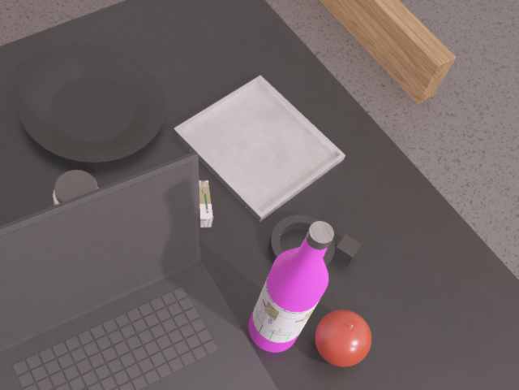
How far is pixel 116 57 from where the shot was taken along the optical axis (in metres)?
1.34

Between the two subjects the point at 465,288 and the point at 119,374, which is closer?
the point at 119,374

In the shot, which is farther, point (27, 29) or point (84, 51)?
point (27, 29)

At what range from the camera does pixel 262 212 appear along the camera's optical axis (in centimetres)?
122.8

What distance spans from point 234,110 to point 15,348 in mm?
554

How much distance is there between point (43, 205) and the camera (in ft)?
3.87

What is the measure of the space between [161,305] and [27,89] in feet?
1.47

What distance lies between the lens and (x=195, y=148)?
1.27 m

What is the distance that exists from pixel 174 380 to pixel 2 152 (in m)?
0.47

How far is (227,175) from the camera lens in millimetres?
1268

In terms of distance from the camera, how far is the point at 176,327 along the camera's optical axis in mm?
1099

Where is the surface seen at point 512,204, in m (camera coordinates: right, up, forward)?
(0.812, -0.030, 2.409)

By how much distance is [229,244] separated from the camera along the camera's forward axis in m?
1.20

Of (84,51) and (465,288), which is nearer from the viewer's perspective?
(465,288)

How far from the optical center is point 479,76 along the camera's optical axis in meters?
2.69

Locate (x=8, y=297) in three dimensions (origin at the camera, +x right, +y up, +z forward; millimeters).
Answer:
(-327, -134, 979)

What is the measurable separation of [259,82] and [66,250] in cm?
55.0
